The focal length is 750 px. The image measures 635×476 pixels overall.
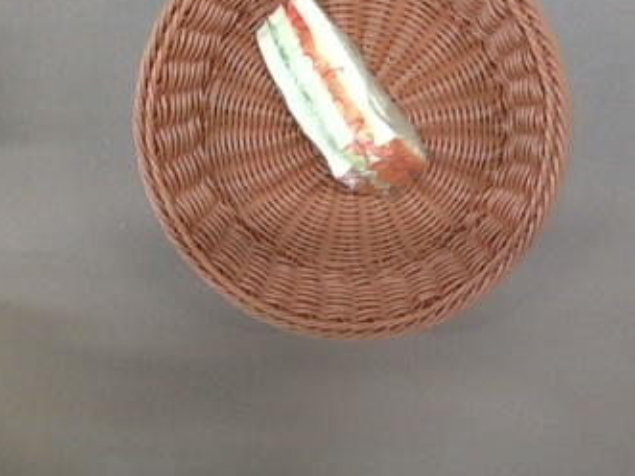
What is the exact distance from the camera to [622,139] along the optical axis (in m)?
0.546

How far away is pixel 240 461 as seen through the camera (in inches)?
24.92

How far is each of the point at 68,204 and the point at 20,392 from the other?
0.171 m

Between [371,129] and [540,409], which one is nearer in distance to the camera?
[371,129]

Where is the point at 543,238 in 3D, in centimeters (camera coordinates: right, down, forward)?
(17.6, 0.1, 56.8)

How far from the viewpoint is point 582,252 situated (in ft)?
1.865

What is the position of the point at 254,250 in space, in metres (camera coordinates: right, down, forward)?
(-0.047, 0.010, 0.567)

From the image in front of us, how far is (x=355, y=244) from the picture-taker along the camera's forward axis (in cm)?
56.9

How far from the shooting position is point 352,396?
24.05 inches

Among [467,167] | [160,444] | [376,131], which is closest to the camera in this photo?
[376,131]

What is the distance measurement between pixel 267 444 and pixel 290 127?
0.876 feet

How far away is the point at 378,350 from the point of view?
0.599 metres

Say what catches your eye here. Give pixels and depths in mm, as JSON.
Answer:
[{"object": "basket", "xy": [225, 231], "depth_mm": 562}, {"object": "sandwich", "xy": [340, 98], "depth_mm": 454}]

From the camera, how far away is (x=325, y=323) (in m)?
0.545

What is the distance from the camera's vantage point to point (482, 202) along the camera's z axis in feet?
1.787

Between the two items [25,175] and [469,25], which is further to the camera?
[25,175]

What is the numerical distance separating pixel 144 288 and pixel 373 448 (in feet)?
0.757

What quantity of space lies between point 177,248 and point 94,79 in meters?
0.142
